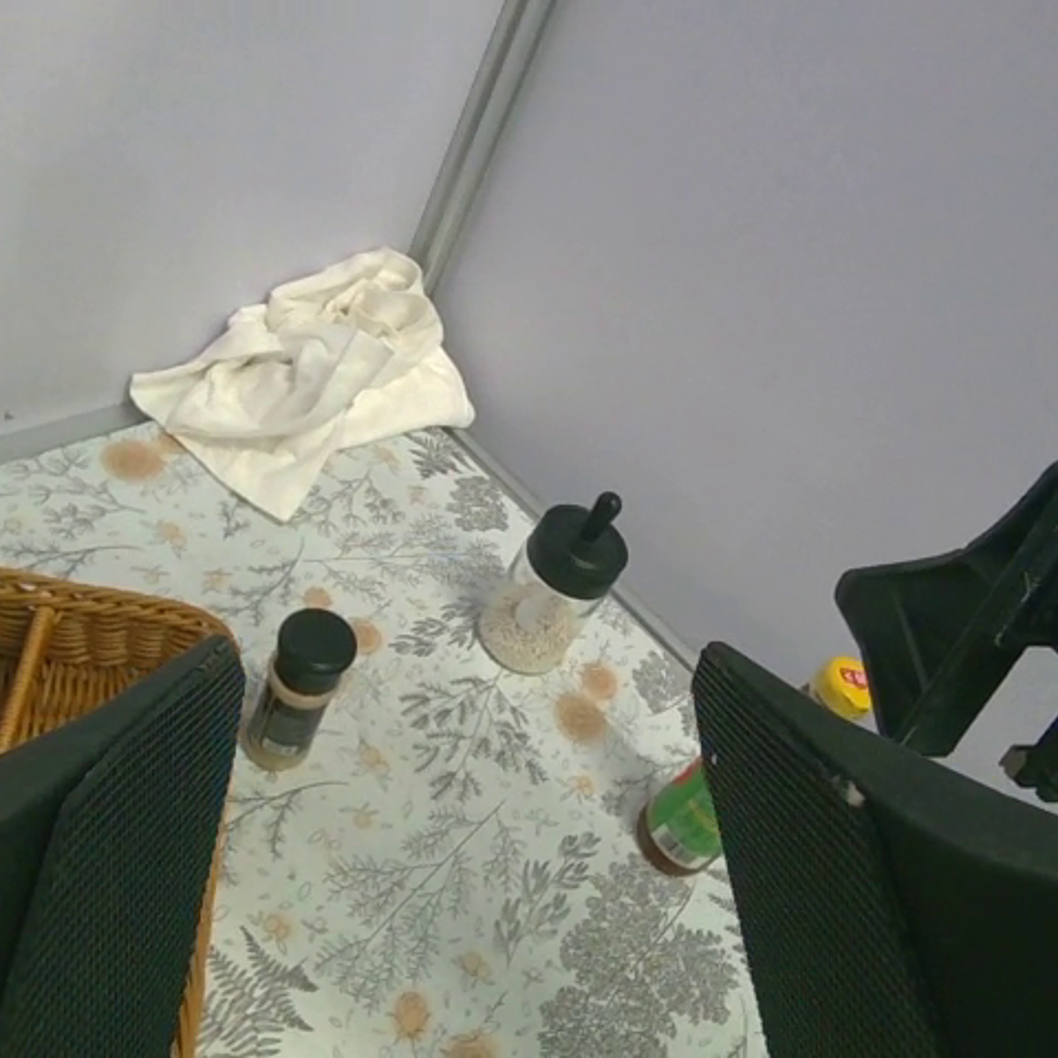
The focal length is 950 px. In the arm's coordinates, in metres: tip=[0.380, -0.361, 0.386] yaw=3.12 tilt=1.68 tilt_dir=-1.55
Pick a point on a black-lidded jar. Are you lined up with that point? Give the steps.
Black-lidded jar: at (314, 651)
Spot straight below the gripper: below the image
Gap right in the image ≈ 0.020 m
Gap up in the image ≈ 0.213 m
Image right, in the arm's axes = (cos(yaw), sin(yaw)) = (cos(3.12), sin(3.12)) = (-1.000, 0.022)
Image up, in the arm's axes = (-sin(yaw), cos(yaw)) = (-0.022, -1.000)
Move = gap right * image right + gap up * image up = 0.020 * (-1.000, 0.022) + 0.213 * (-0.022, -1.000) = (-0.025, -0.213) m
Goal = tip + move = (0.380, -0.361) + (-0.025, -0.213) = (0.355, -0.574) m
Length of the move = sqrt((-0.025)^2 + (-0.213)^2) = 0.214 m
Lined up (within 0.02 m)? 0.214 >= 0.02, so no
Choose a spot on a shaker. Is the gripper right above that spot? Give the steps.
Shaker: at (574, 556)
Spot straight below the gripper: below the image
Gap right in the image ≈ 0.170 m
Gap up in the image ≈ 0.329 m
Image right, in the arm's axes = (cos(yaw), sin(yaw)) = (cos(3.12), sin(3.12)) = (-1.000, 0.022)
Image up, in the arm's axes = (-sin(yaw), cos(yaw)) = (-0.022, -1.000)
Move = gap right * image right + gap up * image up = 0.170 * (-1.000, 0.022) + 0.329 * (-0.022, -1.000) = (-0.177, -0.325) m
Goal = tip + move = (0.380, -0.361) + (-0.177, -0.325) = (0.203, -0.686) m
Length of the move = sqrt((-0.177)^2 + (-0.325)^2) = 0.370 m
Lined up (within 0.02 m)? 0.370 >= 0.02, so no
